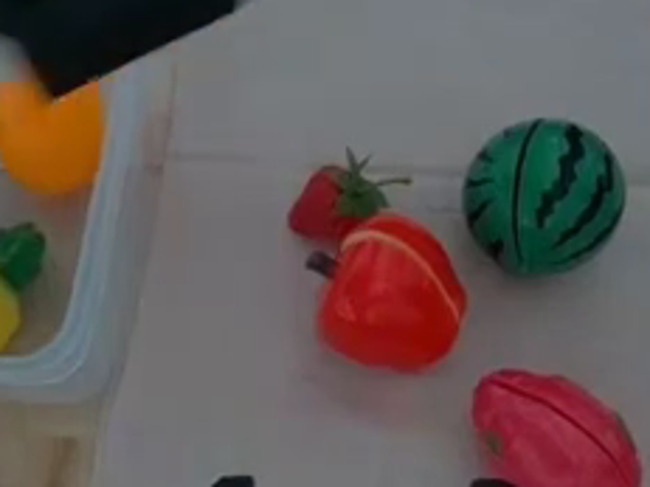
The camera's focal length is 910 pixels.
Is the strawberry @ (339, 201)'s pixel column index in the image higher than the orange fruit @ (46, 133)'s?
yes

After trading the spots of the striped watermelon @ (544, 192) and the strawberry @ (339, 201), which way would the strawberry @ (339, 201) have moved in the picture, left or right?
right

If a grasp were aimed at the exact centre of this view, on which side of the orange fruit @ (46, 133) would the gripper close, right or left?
right

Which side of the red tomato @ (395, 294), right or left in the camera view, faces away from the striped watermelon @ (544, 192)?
left

